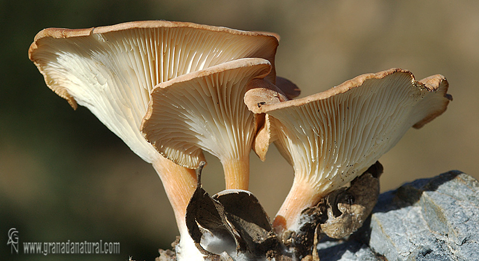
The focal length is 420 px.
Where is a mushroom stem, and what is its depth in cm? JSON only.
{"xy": [176, 188], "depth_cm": 10.7}
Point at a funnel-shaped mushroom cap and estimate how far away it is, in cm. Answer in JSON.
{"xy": [135, 66], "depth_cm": 9.3}
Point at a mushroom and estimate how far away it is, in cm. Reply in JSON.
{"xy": [345, 131], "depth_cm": 9.1}
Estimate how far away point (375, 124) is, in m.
0.093
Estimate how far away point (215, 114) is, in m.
0.097
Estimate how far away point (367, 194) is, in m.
0.104
